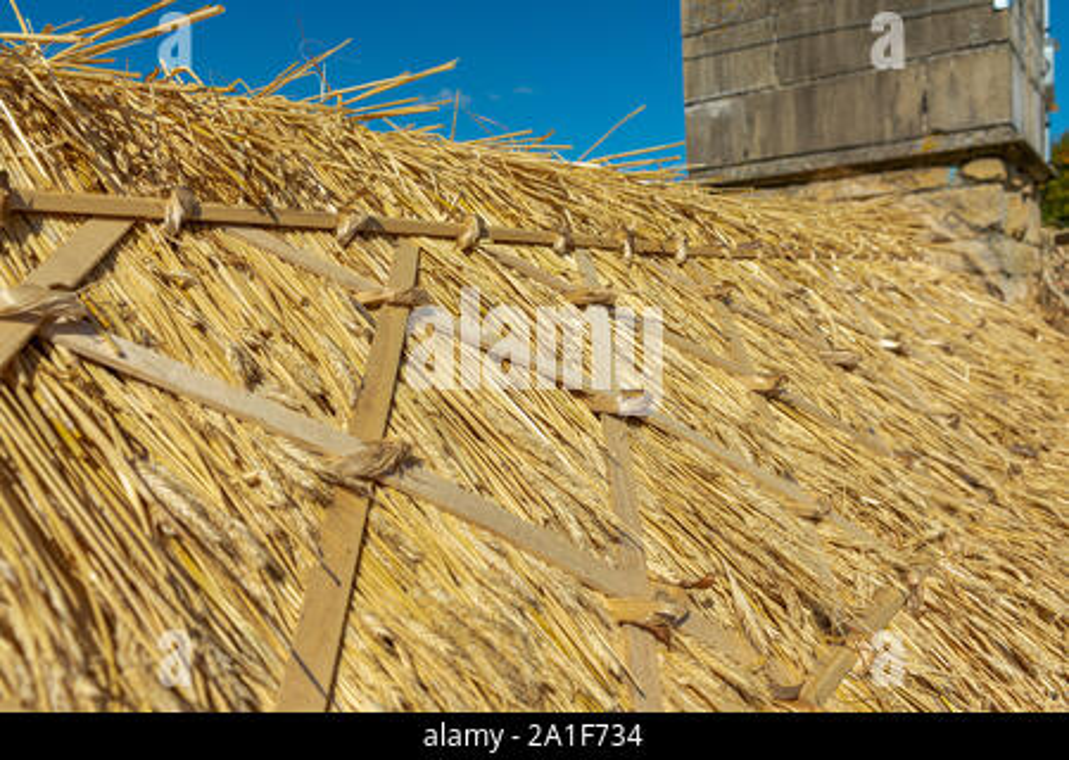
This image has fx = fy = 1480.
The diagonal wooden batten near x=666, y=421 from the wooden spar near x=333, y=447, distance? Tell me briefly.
Close to 0.45 m.
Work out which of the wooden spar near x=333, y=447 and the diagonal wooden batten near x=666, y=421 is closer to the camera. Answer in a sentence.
The wooden spar is closer.
